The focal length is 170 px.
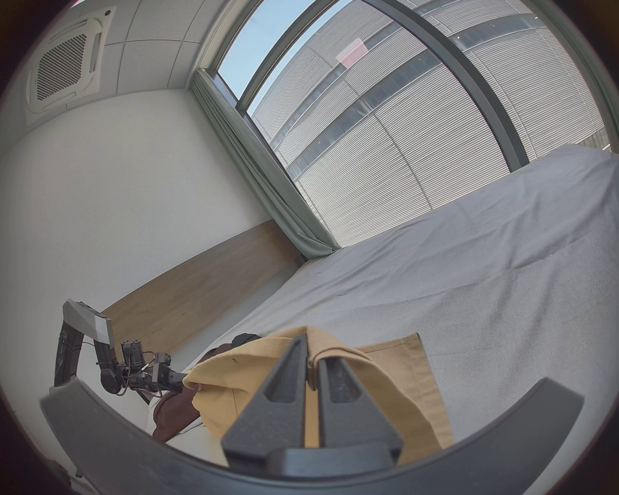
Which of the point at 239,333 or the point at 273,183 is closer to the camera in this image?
the point at 239,333

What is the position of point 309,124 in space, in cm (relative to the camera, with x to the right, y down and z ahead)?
(0.2, -89.1, 107.5)

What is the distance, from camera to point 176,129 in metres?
1.08

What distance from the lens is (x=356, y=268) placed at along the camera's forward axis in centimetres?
70.4

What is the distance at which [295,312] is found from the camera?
629 mm

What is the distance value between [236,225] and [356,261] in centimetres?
92.7

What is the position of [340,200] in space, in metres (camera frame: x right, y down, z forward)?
(0.221, -0.333, 1.173)

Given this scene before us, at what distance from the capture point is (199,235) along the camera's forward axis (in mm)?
1020

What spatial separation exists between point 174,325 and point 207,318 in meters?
0.19

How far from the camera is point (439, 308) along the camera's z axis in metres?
0.26

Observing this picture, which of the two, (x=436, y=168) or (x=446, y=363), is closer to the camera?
(x=446, y=363)

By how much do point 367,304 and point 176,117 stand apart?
6.866ft

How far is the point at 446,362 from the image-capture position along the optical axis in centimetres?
16.3

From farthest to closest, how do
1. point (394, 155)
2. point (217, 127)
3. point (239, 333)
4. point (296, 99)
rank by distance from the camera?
point (217, 127), point (296, 99), point (394, 155), point (239, 333)

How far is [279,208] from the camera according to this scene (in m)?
1.28

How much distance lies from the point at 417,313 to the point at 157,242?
4.162ft

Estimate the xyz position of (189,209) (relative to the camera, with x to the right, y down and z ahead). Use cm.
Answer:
(-84.2, -26.5, 102.2)

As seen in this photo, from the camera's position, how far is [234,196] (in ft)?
4.27

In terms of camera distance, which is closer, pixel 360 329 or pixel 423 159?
pixel 360 329

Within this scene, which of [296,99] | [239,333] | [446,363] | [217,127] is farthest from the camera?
[217,127]

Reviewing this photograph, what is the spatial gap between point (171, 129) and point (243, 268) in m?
1.42

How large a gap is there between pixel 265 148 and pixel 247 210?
522 millimetres

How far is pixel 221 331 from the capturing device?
0.87 meters
